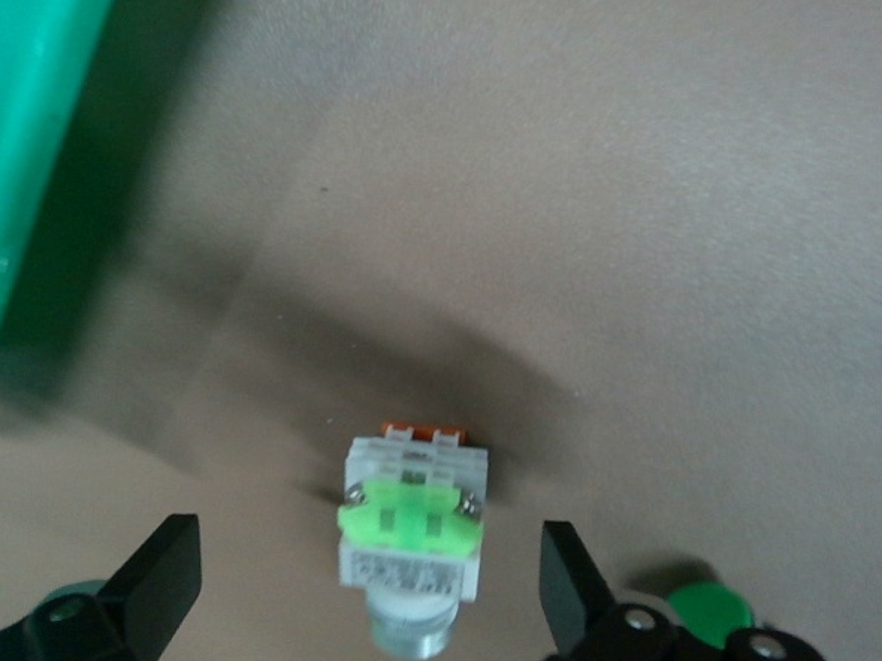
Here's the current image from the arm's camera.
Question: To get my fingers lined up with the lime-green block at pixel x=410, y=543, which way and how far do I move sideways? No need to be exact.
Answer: 1 centimeter to the right

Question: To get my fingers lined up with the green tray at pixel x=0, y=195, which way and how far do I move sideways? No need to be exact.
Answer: 8 centimeters to the left

